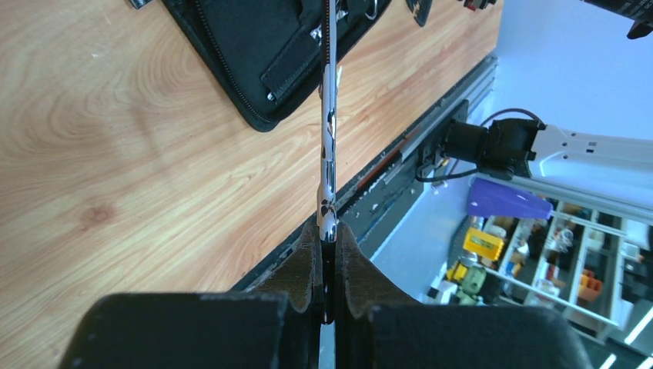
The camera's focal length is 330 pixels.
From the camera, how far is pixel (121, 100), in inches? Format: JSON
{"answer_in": 6.4}
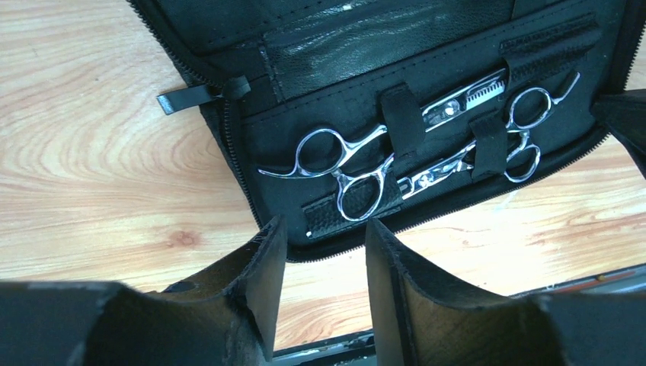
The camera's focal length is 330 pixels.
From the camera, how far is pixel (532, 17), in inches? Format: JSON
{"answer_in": 6.1}
